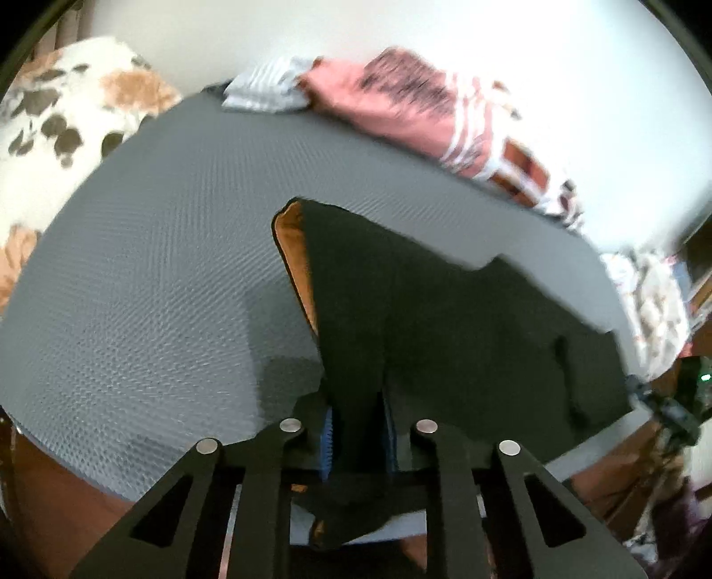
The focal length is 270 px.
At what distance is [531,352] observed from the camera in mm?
251

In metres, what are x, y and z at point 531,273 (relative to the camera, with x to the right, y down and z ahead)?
(0.261, -0.043, 0.354)

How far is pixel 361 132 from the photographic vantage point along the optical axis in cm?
40.3

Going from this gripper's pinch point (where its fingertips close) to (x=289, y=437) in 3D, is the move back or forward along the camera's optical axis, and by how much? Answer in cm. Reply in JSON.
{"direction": "back", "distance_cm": 5.9}

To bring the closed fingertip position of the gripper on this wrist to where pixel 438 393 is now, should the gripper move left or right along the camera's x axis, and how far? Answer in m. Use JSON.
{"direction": "right", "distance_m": 0.061}

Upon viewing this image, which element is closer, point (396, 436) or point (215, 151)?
point (396, 436)

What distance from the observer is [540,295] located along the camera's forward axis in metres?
0.31

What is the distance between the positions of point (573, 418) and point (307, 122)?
0.56m

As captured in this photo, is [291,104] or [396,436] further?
[291,104]

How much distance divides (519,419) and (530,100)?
0.67 meters

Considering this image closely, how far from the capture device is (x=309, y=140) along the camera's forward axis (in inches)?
13.30

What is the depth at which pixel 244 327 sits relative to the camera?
0.591ft

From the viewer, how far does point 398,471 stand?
0.06m

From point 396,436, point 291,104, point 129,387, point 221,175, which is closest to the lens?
point 396,436

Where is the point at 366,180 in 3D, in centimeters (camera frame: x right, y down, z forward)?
(1.1, -15.1, 32.2)

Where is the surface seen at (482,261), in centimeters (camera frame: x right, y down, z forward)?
(15.5, -5.0, 31.7)

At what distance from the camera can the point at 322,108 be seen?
1.296ft

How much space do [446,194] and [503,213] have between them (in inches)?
5.37

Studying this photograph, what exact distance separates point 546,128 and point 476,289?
589mm

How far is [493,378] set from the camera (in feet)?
0.71

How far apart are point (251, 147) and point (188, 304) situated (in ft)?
0.76

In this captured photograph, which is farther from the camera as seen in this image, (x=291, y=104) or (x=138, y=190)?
(x=291, y=104)

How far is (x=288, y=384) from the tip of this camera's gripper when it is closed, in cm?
6.4

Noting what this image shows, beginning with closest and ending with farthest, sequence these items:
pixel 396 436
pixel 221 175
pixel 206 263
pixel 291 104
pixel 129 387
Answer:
pixel 396 436 < pixel 129 387 < pixel 206 263 < pixel 221 175 < pixel 291 104

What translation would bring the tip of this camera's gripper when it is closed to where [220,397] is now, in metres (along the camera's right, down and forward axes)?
(-0.086, 0.026, 0.020)

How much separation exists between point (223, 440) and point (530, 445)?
0.25 m

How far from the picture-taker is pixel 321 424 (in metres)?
0.08
